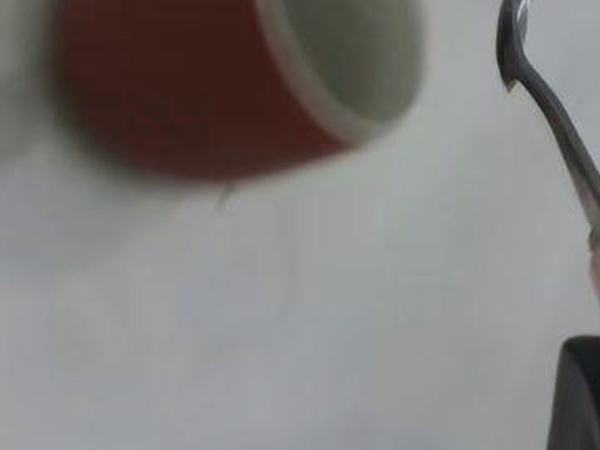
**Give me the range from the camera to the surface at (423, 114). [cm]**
47.9 centimetres.

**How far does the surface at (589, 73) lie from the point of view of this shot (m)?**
0.647 metres.

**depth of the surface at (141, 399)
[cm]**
32.3 centimetres.

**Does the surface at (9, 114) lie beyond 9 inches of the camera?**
Yes.

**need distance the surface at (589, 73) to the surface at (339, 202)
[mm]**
297 millimetres.

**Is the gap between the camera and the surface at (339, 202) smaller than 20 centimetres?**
No.

